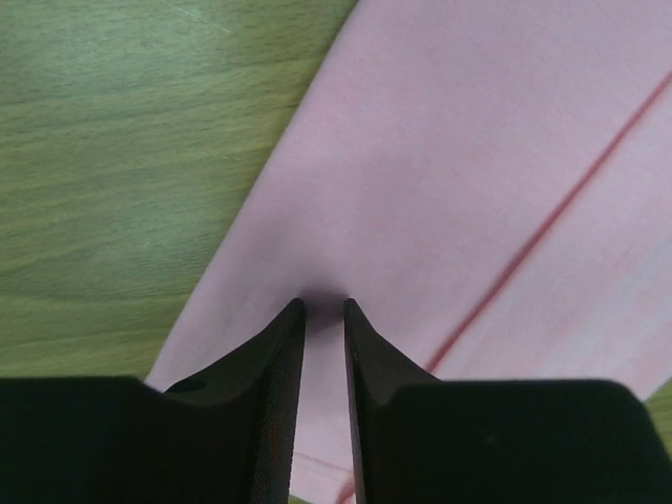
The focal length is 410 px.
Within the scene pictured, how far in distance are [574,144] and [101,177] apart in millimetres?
151

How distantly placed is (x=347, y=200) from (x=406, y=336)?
6.3 centimetres

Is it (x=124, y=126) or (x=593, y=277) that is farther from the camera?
(x=593, y=277)

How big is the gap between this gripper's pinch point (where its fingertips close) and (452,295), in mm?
50

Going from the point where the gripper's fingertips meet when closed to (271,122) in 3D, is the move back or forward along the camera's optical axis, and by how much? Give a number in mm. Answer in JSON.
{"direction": "back", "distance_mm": 27}

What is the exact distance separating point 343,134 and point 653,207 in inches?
4.67

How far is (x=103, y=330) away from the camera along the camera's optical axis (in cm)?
14.7

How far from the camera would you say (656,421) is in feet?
0.672

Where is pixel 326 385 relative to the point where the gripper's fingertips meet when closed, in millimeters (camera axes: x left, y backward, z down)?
(0, -21, 37)

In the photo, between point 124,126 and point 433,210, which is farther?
point 433,210

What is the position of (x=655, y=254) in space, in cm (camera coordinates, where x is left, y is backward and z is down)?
(-12.5, -16.0, -0.1)

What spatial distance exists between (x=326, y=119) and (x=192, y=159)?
4.2 centimetres

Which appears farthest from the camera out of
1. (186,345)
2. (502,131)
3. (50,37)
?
(186,345)

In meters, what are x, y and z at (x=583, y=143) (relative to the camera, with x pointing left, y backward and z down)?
(-0.081, -0.135, -0.038)

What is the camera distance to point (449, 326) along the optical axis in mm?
164

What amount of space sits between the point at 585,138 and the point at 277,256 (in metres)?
0.110

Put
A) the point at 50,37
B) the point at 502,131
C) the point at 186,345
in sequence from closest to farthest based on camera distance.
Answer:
the point at 50,37
the point at 502,131
the point at 186,345

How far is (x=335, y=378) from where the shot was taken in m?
0.169

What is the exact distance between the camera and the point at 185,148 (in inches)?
4.85

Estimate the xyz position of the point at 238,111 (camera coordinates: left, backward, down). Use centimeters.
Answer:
(2.9, -12.0, -4.3)

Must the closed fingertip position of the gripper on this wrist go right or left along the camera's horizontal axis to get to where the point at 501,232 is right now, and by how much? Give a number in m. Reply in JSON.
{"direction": "right", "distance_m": 0.064}

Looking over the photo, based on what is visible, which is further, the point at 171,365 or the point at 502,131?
the point at 171,365

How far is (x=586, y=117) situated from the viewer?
0.428ft

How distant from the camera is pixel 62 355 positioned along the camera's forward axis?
0.490 ft

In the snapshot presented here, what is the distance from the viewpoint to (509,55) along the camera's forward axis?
12.0 cm

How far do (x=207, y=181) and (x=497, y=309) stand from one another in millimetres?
118

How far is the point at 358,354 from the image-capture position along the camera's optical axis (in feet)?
0.306
